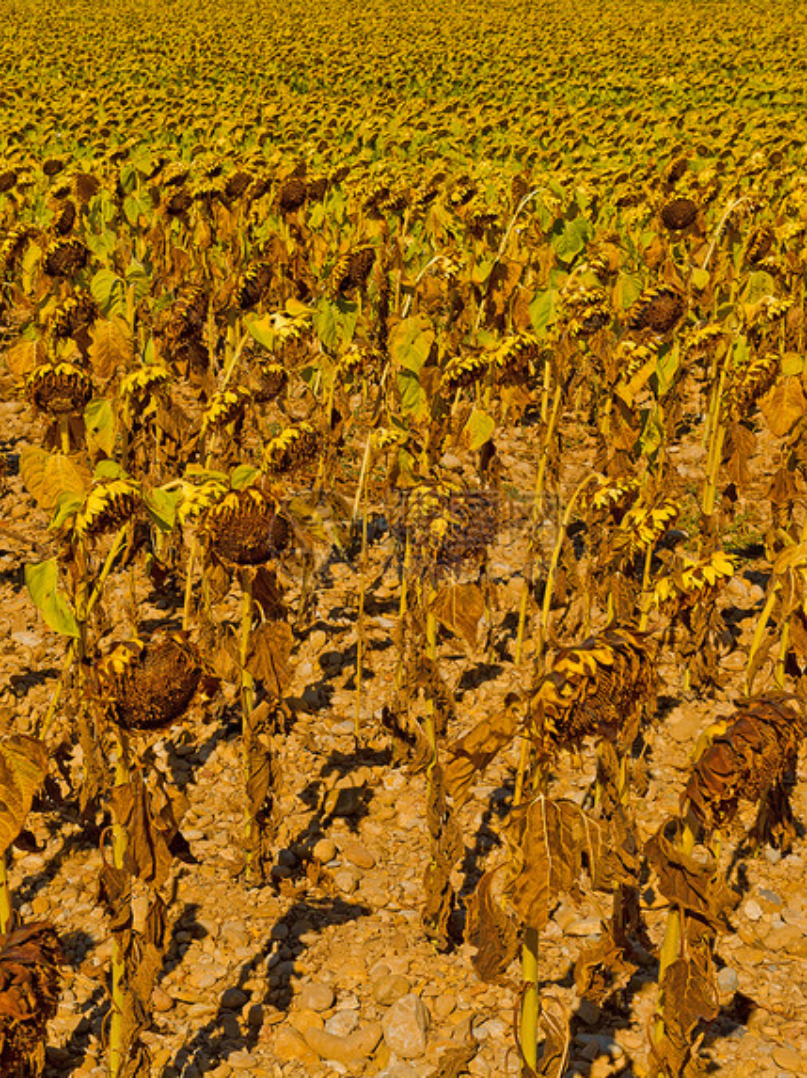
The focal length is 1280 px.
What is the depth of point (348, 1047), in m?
3.395
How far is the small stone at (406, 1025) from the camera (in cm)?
342.6
